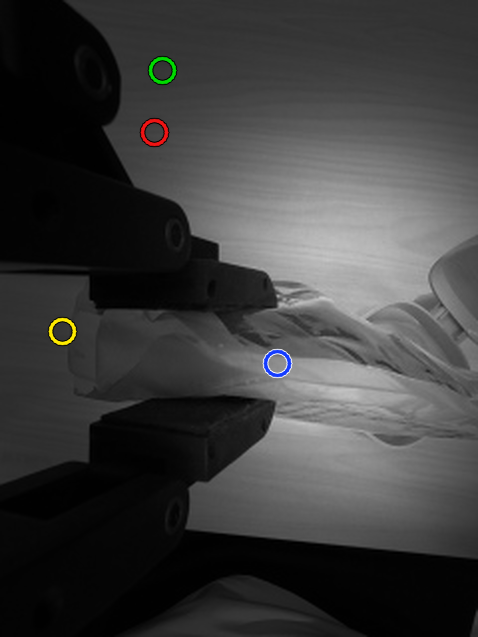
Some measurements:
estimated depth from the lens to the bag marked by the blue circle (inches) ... 3.8
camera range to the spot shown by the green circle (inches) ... 14.4
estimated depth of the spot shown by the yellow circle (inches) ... 13.3
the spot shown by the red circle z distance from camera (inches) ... 14.1
